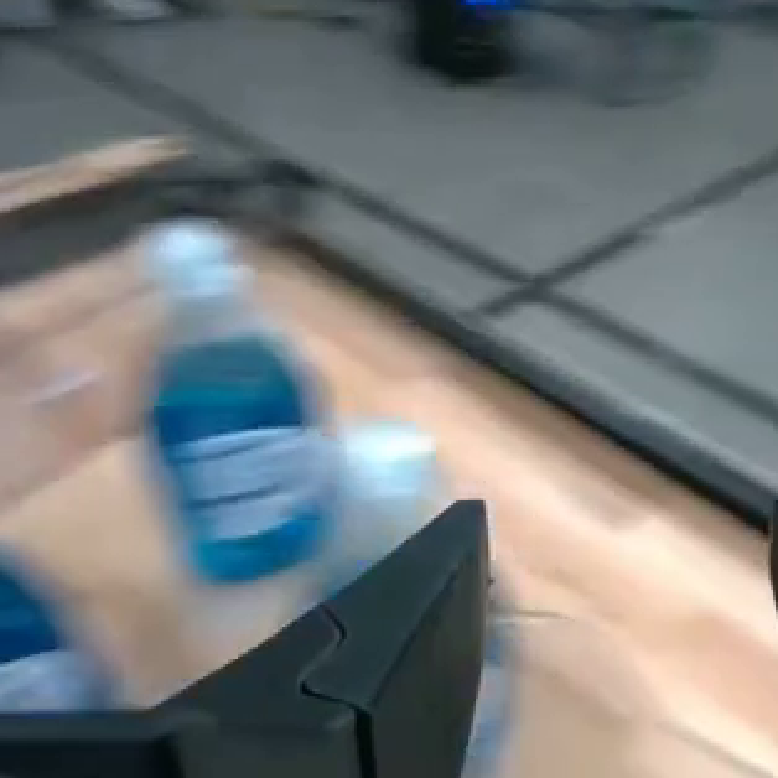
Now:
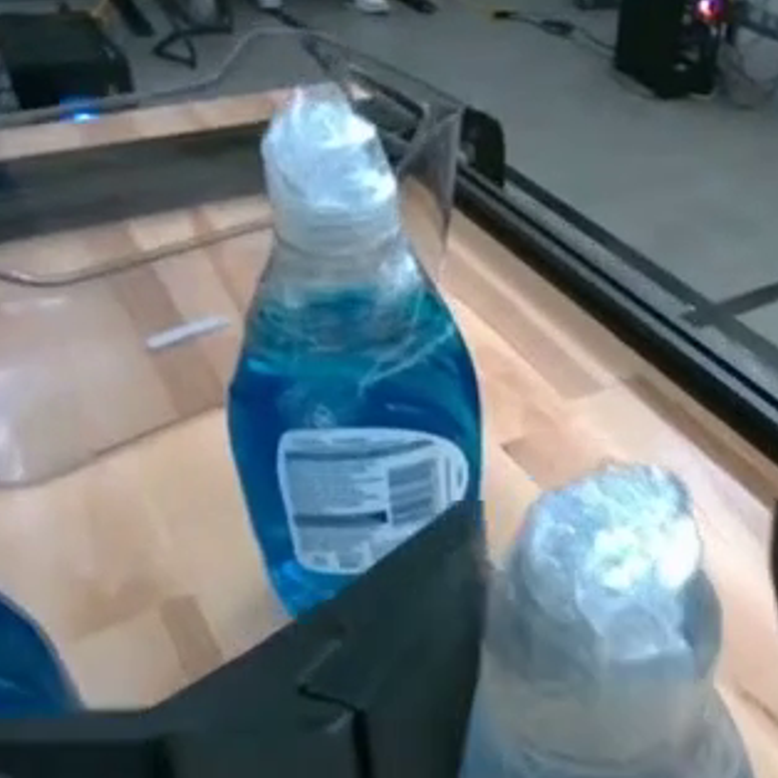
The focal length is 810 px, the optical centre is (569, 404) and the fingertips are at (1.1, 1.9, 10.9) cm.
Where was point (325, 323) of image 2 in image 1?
[207, 363]
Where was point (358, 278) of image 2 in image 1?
[227, 331]
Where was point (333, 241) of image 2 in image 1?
[207, 311]
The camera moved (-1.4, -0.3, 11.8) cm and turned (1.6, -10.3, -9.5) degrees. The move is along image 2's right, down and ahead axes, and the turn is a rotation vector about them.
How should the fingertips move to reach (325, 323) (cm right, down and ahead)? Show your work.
Same point in image 1: (207, 363)
Lens distortion: small
Without the rotation = (207, 363) rotated by (-1.6, 10.3, 9.5) degrees = (379, 343)
Shift in x = 379 - 325 = 54 px
Pixels from centre = 379 - 569 = -190 px
Depth = (focal length * move right - pixels from centre * move ahead) / shift = (810 * (-1.4) - (-190) * 11.8) / 54 = (-1134 - (-2242)) / 54 = 1108 / 54 = 20.5 cm
Right of the camera = (x - centre x) * depth / focal length = (325 - 569) * 20.5 / 810 = -6.2 cm
Down from the camera = (y - centre y) * depth / focal length = (323 - 404) * 20.5 / 810 = -2.0 cm
Offset = (right, down, depth) - fingertips = (-6.2, -2.0, 20.5) - (1.1, 1.9, 10.9) = (-7.3, -3.9, 9.6) cm
Between the fingers? no
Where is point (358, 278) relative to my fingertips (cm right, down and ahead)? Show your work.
Same point in image 1: (227, 331)
Lens distortion: small
Without the rotation = (227, 331) rotated by (-1.6, 10.3, 9.5) degrees = (402, 316)
Shift in x = 402 - 358 = 44 px
Pixels from centre = 402 - 569 = -167 px
Depth = (focal length * move right - pixels from centre * move ahead) / shift = (810 * (-1.4) - (-167) * 11.8) / 44 = (-1134 - (-1970.6)) / 44 = 836.6 / 44 = 19.0 cm
Right of the camera = (x - centre x) * depth / focal length = (358 - 569) * 19.0 / 810 = -4.9 cm
Down from the camera = (y - centre y) * depth / focal length = (278 - 404) * 19.0 / 810 = -3.0 cm
Offset = (right, down, depth) - fingertips = (-4.9, -3.0, 19.0) - (1.1, 1.9, 10.9) = (-6.0, -4.9, 8.1) cm
Between the fingers? no
